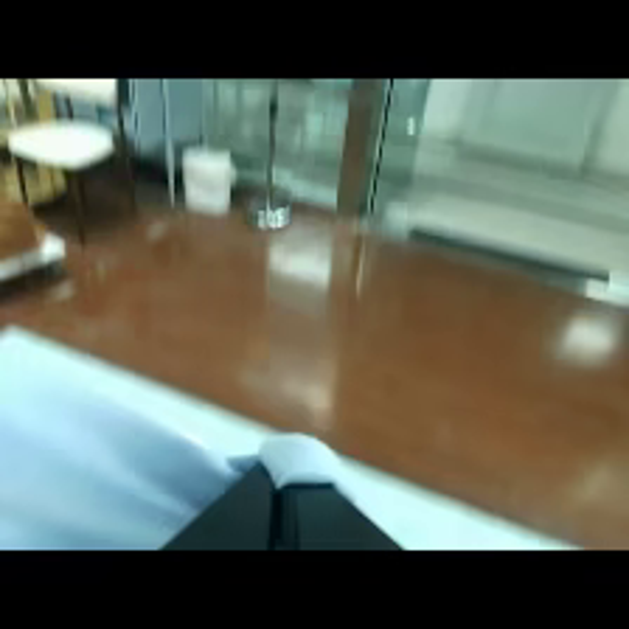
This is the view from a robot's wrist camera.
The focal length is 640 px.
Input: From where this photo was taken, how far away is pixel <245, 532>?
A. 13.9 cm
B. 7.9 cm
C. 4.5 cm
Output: A
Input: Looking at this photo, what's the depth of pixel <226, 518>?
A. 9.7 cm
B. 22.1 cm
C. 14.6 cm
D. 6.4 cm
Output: C
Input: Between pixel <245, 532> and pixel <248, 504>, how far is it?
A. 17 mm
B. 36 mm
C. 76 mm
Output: A
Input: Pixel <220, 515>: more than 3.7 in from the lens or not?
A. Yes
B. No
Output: A
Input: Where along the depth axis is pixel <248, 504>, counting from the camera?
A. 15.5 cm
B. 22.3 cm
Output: A
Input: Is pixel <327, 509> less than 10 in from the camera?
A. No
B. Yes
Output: B
